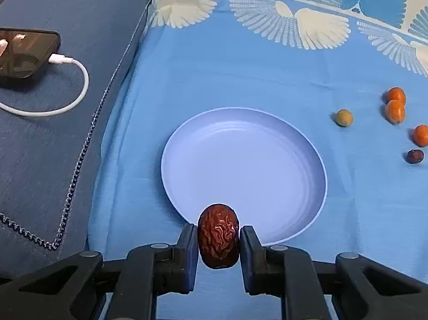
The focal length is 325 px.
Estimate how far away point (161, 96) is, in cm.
47.1
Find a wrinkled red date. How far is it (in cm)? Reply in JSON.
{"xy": [218, 237], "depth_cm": 13.3}
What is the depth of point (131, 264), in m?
0.088
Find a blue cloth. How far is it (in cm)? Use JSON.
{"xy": [383, 212], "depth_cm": 38.8}
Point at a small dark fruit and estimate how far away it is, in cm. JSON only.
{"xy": [414, 156], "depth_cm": 44.1}
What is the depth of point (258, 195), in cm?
38.5
